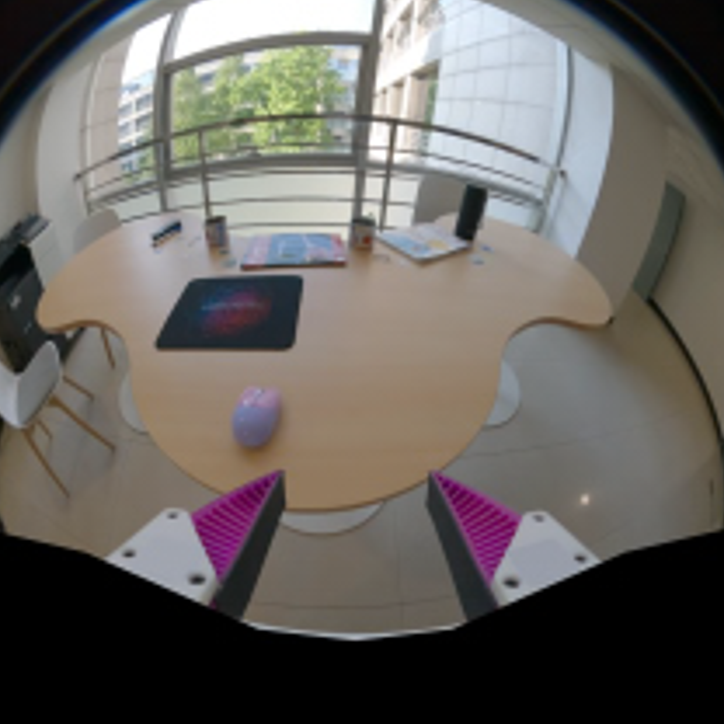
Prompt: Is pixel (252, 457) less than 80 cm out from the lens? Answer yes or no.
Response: yes

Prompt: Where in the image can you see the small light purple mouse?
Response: (259, 415)

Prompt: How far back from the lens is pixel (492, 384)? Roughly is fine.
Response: around 53 cm

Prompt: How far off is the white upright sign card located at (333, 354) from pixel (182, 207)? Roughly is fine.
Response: I can't tell, because I don't see any white upright sign card.

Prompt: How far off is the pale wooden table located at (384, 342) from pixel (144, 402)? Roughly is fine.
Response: around 45 cm

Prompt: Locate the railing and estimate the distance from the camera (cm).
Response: (315, 134), 160 cm

